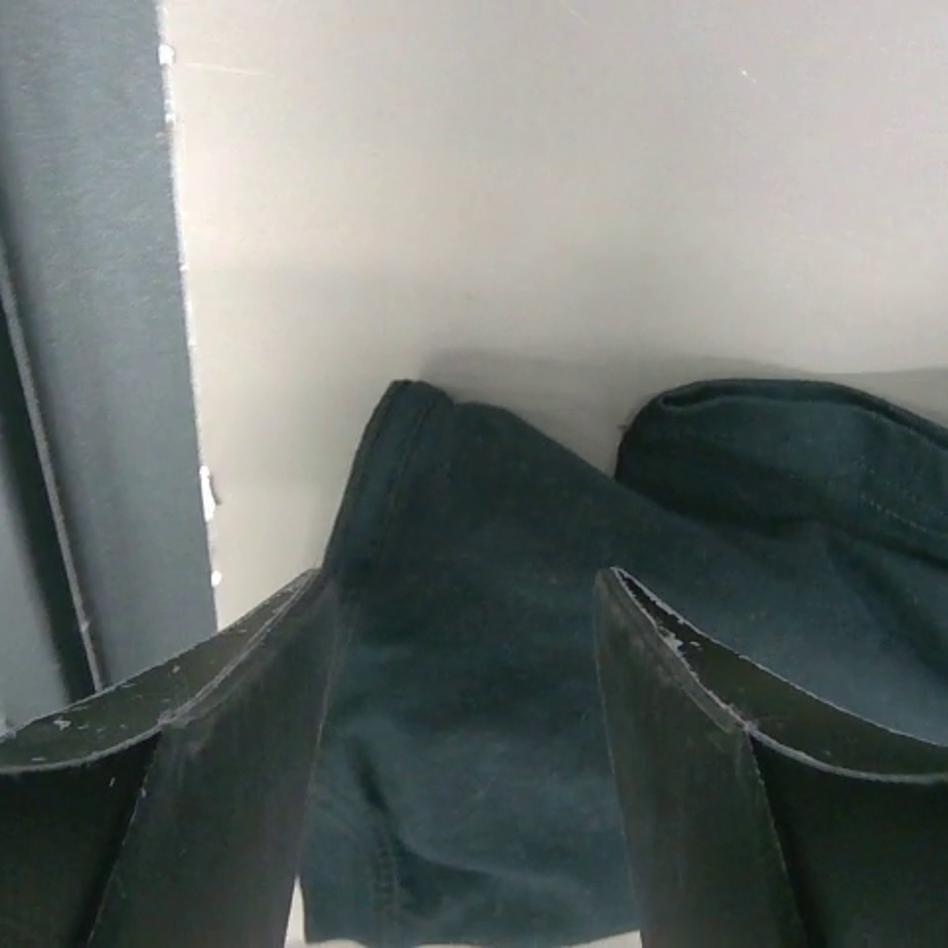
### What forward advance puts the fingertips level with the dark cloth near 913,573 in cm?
1.5

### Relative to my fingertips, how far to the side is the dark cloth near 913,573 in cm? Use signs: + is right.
10.2

